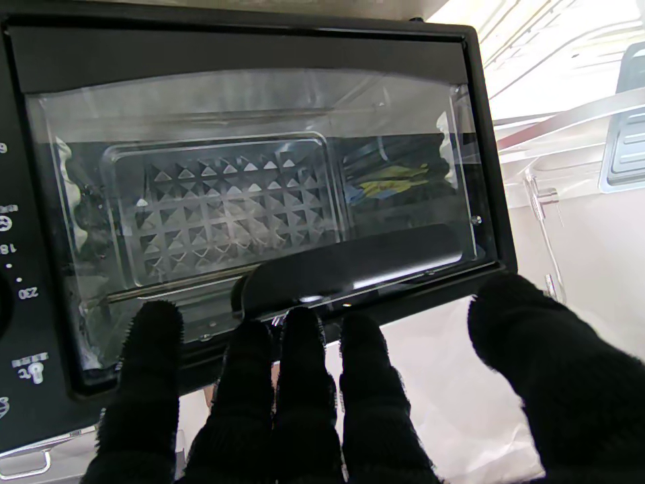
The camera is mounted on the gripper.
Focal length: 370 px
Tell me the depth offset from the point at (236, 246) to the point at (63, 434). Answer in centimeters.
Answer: around -5 cm
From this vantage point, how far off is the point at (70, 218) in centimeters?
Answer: around 16 cm
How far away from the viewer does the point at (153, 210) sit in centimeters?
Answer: around 18 cm
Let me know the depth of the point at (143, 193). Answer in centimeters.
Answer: around 17 cm
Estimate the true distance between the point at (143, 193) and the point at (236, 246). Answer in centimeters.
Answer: around 5 cm
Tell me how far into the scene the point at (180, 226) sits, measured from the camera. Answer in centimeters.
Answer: around 18 cm
